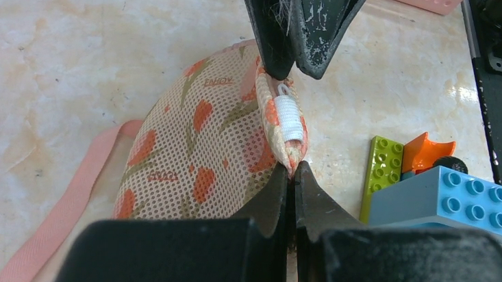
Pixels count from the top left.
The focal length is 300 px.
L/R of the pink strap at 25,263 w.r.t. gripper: Left.
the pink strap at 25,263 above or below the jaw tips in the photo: Below.
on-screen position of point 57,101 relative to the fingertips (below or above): Above.
